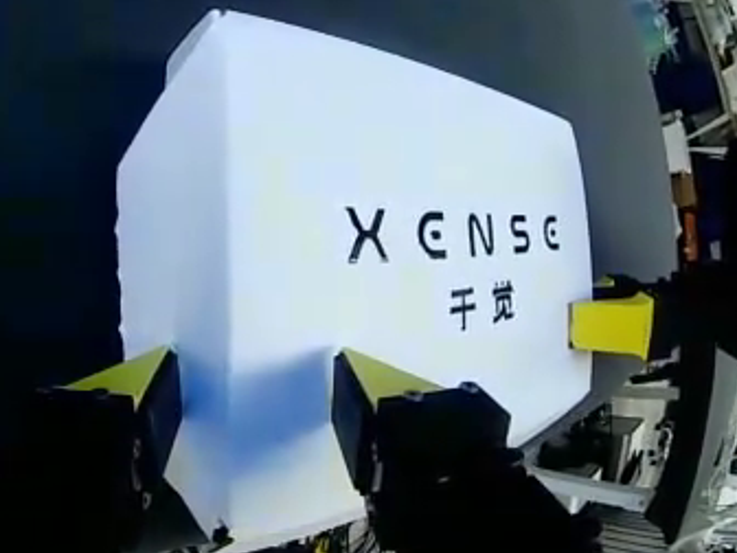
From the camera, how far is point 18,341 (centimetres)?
10.4
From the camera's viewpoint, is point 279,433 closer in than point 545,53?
Yes.
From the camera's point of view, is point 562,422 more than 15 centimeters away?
Yes.
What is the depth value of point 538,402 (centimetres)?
18.1
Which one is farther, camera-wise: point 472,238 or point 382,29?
point 382,29
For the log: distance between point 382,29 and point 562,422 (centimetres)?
27.8
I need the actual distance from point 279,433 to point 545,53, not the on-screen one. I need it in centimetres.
32.0
